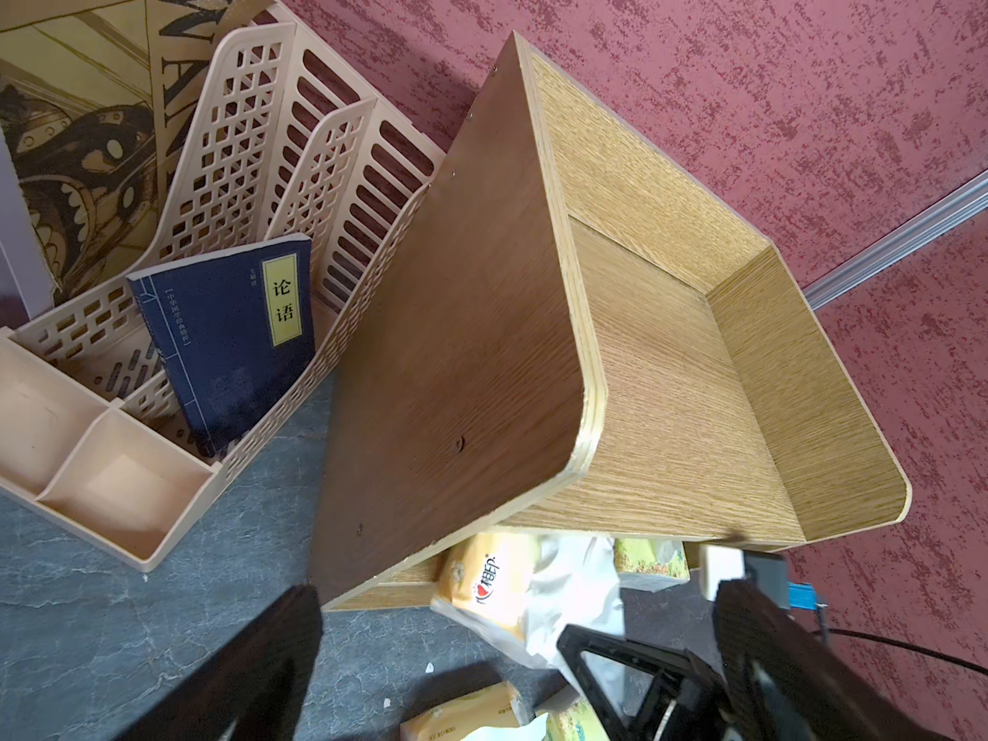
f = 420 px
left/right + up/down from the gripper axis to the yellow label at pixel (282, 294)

Left 22.0 centimeters, then down 3.1 centimeters.

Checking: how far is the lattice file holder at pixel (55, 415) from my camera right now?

Around 33.2 centimeters.

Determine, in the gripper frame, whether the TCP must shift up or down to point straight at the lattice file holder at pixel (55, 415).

Down.

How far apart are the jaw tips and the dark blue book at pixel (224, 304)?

Around 36.3 centimeters.

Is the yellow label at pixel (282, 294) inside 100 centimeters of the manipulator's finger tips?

Yes.

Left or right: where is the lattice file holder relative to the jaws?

Left.

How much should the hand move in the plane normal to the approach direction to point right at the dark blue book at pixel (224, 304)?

Left 24.4 centimeters, then down 2.4 centimeters.

